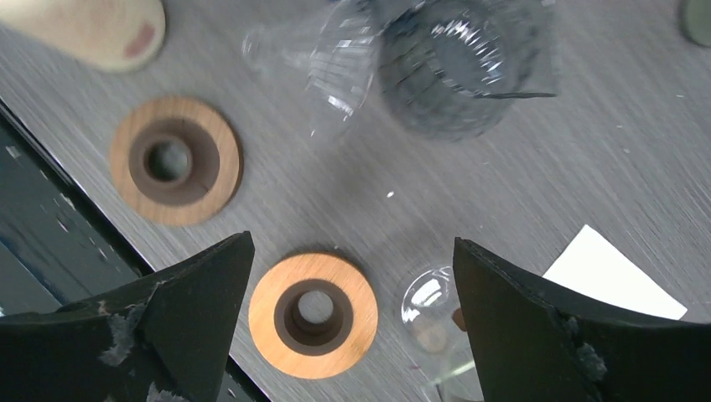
Operator: Which is nearer to us in this shot, the spot at [566, 240] or the spot at [147, 332]?
Robot: the spot at [147, 332]
Operator: What distance separates the spot at [308, 172] from the camera?
Robot: 11.7in
Operator: how about the spot at [440, 167], is it farther than 7.7in from the camera
(yes/no)
Robot: yes
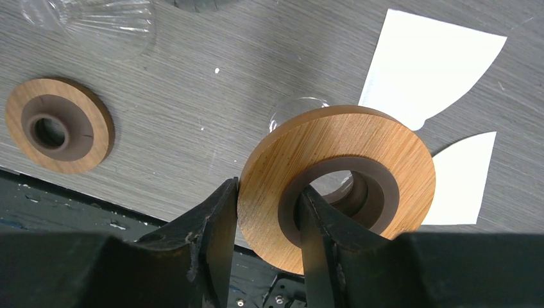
Operator: Which is nearer to us in this shot, the spot at [357, 197] or the spot at [299, 195]?
Robot: the spot at [299, 195]
Operator: What distance separates the spot at [154, 66] from the camera?
Robot: 10.7in
Operator: how about the spot at [21, 289], is it farther than 2in from the camera
(yes/no)
Robot: no
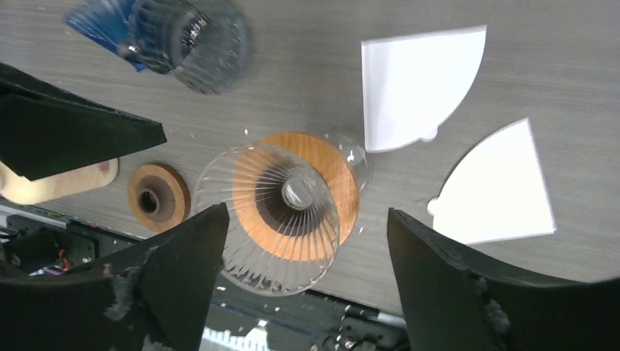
Operator: Which is nearer to us in this shot, the spot at [473, 238] or the spot at [26, 151]?
Robot: the spot at [26, 151]
Operator: What distance separates the spot at [561, 227] from the camera?
Robot: 12.5in
Operator: how about the spot at [401, 169], is it farther than 7.1in from the camera
(yes/no)
Robot: yes
